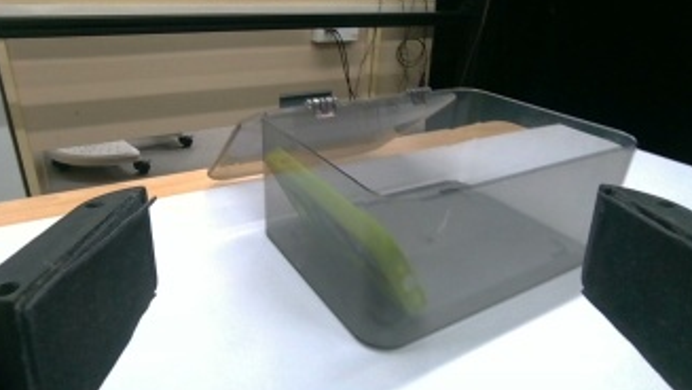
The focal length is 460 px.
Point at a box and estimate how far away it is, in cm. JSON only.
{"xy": [458, 147], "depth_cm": 46.7}
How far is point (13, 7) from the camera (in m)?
1.132
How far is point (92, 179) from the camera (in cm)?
188.8
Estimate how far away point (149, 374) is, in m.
0.239
